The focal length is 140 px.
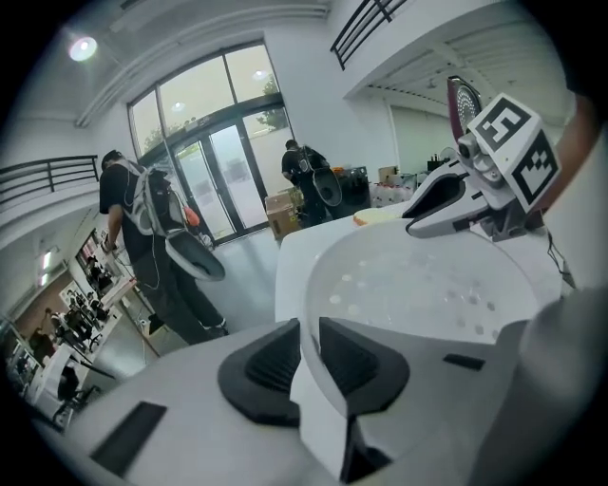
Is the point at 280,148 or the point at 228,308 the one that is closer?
the point at 228,308

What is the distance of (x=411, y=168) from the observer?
121.21 inches

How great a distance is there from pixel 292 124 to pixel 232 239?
9.232ft

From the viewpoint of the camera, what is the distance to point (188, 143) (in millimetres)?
2089

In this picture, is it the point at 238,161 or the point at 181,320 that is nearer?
the point at 181,320

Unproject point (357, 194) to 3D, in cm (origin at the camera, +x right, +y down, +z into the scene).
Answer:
(85.6, -88.7, 228.1)

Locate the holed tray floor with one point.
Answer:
(427,285)

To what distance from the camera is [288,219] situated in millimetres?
2409

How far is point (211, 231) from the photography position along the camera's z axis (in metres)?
2.999

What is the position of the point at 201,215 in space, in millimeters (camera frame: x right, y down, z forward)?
(-2379, -692, 2801)

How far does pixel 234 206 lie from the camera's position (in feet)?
9.555

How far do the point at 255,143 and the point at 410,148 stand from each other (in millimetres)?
3823

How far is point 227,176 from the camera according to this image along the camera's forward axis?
2.621 m

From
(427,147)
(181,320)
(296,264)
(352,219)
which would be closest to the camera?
(296,264)

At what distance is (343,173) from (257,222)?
213.1 cm

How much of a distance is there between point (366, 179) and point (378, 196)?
67.5 centimetres

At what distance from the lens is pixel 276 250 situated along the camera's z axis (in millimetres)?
2259

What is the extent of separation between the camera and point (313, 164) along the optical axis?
1.623 meters
